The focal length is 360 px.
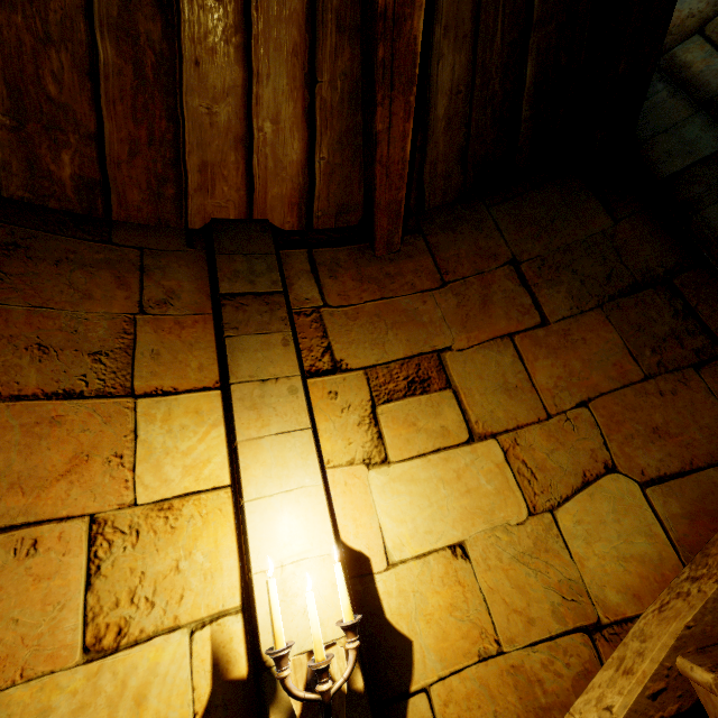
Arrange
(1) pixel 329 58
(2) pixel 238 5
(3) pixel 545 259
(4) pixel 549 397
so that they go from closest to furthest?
(2) pixel 238 5 → (1) pixel 329 58 → (4) pixel 549 397 → (3) pixel 545 259

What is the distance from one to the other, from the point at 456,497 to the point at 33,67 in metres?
3.42

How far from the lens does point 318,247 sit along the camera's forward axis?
3.23 meters

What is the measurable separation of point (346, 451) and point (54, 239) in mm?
2449

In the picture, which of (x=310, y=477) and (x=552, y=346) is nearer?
(x=310, y=477)

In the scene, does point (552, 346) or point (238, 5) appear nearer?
point (238, 5)

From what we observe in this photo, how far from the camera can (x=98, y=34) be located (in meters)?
1.81

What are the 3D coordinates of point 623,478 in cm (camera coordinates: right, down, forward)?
(174, 79, 236)

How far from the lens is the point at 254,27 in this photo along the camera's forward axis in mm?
1941

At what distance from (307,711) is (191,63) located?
11.1 feet

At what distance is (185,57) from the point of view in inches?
78.0

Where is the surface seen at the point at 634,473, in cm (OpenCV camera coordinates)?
(181, 75, 235)

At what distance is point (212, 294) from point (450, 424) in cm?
201

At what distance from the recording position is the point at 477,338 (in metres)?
2.89

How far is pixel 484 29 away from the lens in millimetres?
2227

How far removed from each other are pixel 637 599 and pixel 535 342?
1.71m

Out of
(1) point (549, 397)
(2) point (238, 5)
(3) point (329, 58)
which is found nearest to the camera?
(2) point (238, 5)

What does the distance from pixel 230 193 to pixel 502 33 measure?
2.12 m

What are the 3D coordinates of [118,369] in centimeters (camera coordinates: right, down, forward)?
(-150, 7, 224)

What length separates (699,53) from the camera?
9.60 ft

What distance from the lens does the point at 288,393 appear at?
240 centimetres

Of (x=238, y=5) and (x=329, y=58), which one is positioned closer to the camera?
(x=238, y=5)

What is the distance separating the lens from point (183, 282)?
2.72 m
